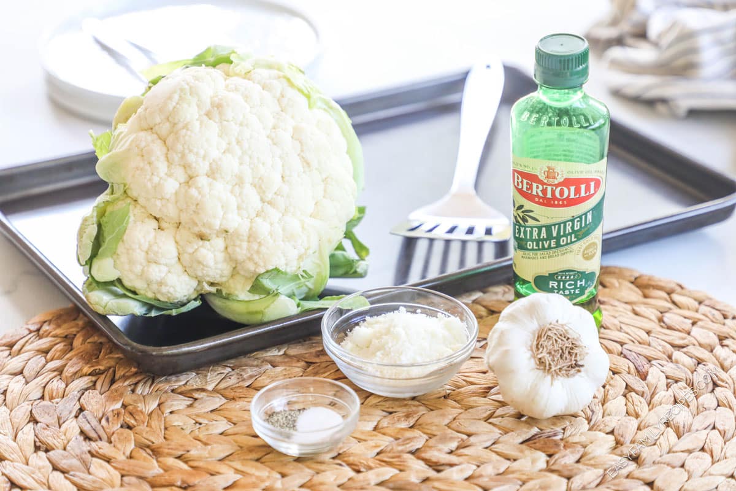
### Is the distance from the camera to the small glass bowl at (395, 372) smaller than the distance from the camera to the white spatula at (463, 188)? Yes or no?
yes

### Is the distance from the camera to the spot at pixel (500, 197) smaller than the distance from the camera to the green bottle cap at (562, 61)? Yes or no?
no

### Is the distance from the camera to the spot at pixel (443, 145) smaller than the distance from the camera to the spot at pixel (627, 377)? Yes or no?
no

### Estimate depth: the grated parmesan cheese at (405, 338). (Unit: millimetres) Digits only.
830

### please estimate depth for the spot at pixel (402, 386)
(Unit: millimetres) Digits only.
815

